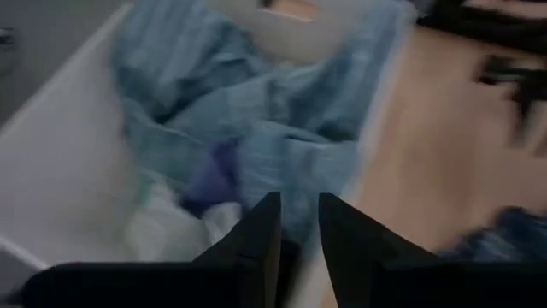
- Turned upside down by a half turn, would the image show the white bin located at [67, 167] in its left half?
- No
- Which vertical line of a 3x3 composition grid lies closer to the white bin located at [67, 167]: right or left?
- Left
